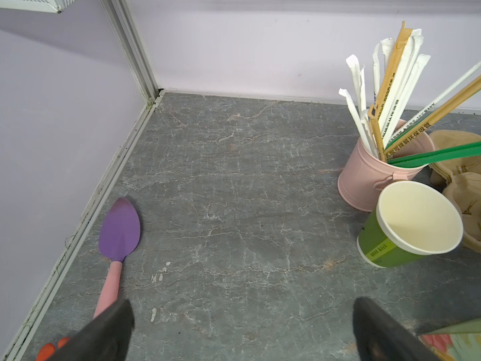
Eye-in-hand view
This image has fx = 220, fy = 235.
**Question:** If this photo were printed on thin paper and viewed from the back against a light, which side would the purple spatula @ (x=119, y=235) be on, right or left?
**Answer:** right

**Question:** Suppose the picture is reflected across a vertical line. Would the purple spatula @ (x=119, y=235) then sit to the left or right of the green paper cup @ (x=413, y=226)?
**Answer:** right

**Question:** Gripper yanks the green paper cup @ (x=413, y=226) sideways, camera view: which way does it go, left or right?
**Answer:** left

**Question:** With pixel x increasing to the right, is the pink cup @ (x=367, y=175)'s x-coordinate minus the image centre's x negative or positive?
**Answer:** positive

